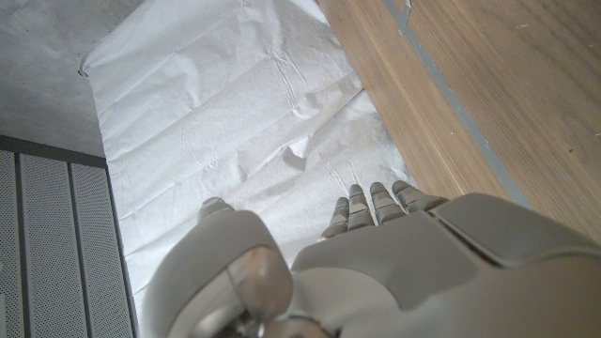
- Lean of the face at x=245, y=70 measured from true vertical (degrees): 1
